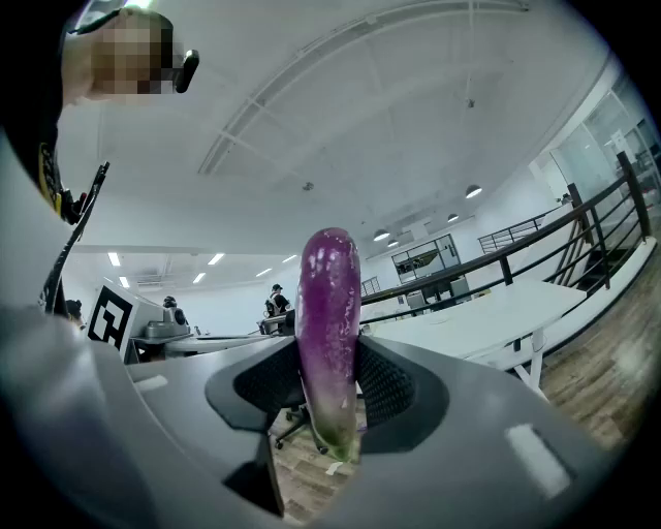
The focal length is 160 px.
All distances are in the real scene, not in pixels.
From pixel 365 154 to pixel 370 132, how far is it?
1.796 ft

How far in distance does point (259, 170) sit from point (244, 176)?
1.013 ft

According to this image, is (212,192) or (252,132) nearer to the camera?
(252,132)

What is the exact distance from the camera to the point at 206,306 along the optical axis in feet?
18.88

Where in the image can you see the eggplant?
(328,321)

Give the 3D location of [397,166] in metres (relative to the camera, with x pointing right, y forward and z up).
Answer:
(1.782, 3.578, 2.516)

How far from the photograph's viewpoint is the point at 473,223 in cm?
621.8

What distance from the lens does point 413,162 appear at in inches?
138.45

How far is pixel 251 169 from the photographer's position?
240.4 cm

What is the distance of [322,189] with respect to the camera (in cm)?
368.9

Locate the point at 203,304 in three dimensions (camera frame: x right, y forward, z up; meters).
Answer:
(-5.599, 5.707, -1.899)

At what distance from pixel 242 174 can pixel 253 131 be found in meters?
0.87

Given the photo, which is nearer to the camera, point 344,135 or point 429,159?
point 344,135

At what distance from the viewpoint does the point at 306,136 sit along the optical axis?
2.20 metres

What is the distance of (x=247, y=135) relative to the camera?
1.76m

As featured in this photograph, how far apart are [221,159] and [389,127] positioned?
10.021 ft

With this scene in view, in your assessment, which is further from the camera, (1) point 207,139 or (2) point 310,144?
(2) point 310,144

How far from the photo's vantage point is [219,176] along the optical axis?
2190 millimetres
